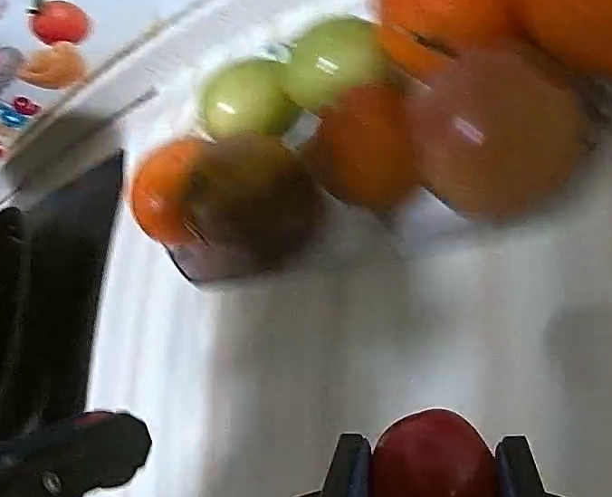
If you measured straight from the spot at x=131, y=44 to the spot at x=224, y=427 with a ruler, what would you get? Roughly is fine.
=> 0.33 meters.
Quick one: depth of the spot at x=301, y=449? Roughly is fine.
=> 0.25 meters.
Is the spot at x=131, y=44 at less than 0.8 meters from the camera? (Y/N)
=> Y.
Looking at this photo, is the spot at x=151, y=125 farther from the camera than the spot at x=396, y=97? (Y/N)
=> Y.
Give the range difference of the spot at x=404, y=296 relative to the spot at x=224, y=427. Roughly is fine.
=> -0.04 meters.
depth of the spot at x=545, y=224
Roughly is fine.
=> 0.22 meters.
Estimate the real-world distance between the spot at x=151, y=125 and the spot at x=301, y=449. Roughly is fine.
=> 0.31 meters.
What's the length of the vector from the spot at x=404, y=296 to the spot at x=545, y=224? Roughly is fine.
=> 0.07 meters.
